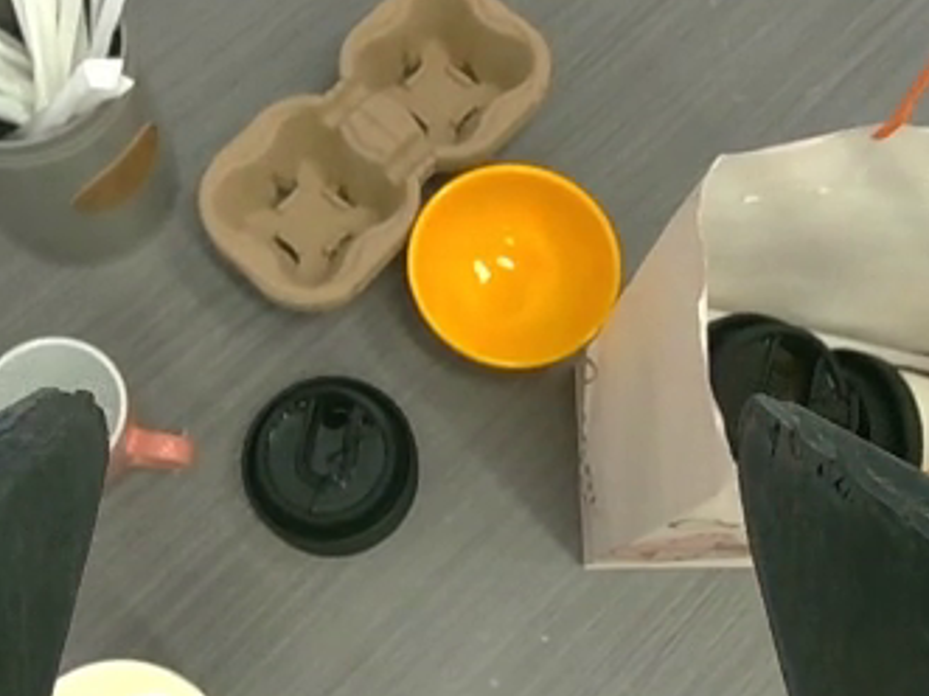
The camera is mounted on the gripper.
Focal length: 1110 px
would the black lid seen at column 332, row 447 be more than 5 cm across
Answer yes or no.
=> yes
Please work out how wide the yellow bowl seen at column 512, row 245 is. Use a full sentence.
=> The span of the yellow bowl seen at column 512, row 245 from edge to edge is 11.1 cm.
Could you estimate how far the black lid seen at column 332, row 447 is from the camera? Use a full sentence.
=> In camera coordinates, the black lid seen at column 332, row 447 has a depth of 55.7 cm.
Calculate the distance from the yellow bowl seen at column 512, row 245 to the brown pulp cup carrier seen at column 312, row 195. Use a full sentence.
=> The vector from the yellow bowl seen at column 512, row 245 to the brown pulp cup carrier seen at column 312, row 195 has a length of 11.7 cm.
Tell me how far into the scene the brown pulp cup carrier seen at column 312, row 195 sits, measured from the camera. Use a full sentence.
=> From the lens, the brown pulp cup carrier seen at column 312, row 195 is about 62.8 cm away.
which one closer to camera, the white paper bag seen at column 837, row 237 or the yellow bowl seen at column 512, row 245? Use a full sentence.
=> Of the white paper bag seen at column 837, row 237 and the yellow bowl seen at column 512, row 245, the lower depth value goes to the white paper bag.
